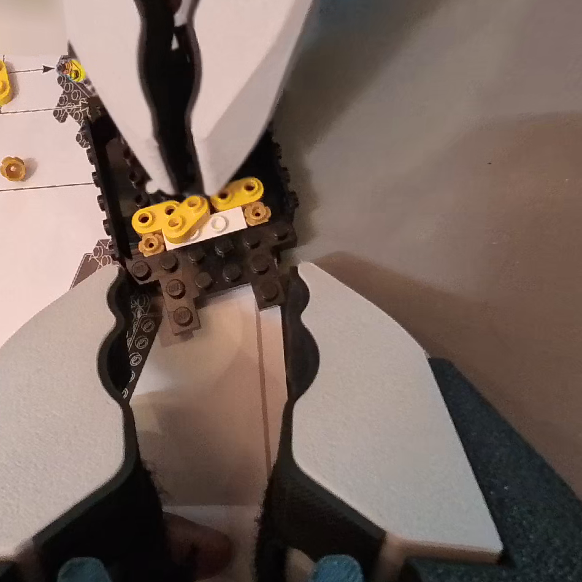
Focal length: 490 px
Tell me if point x=381, y=385 is beyond 20 centimetres from the camera. Yes or no?

no

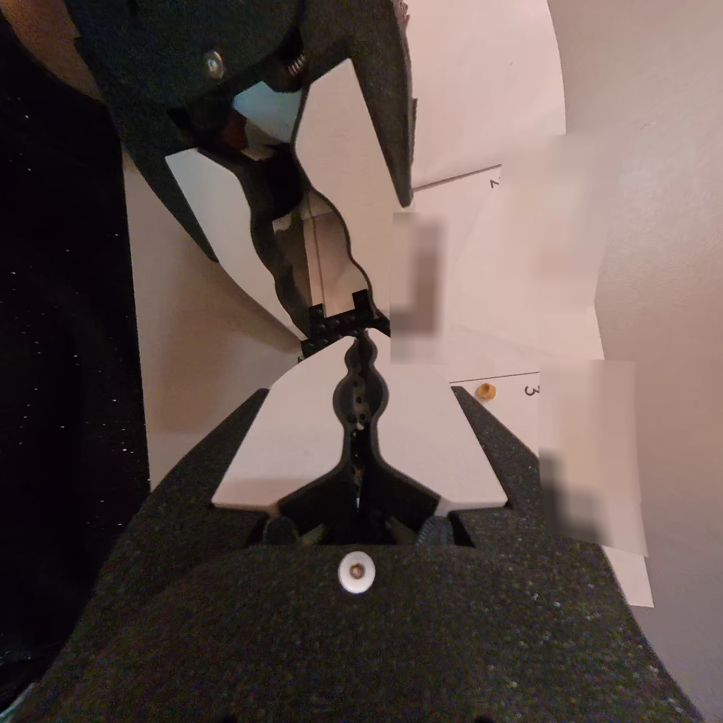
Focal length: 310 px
Tell me if point x=26, y=39 is beyond 10 centimetres from the camera. Yes or no?

yes

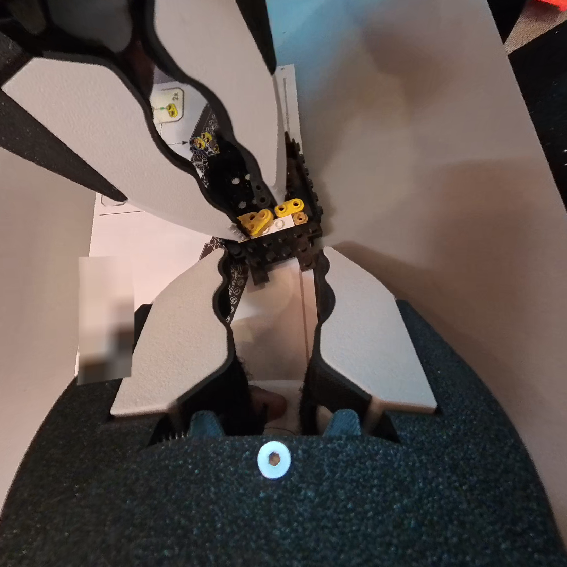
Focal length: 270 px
Tell me if point x=45, y=147 is beyond 18 centimetres from the camera. Yes or no?

no

